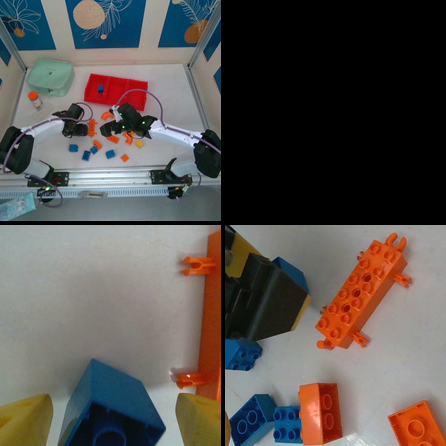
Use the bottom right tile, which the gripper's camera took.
gripper to the flat orange brick near (427, 442) move?? left right up down fwd back
Use cm. Use signs: + is right and up and forward. [5.3, -7.6, 5.4]
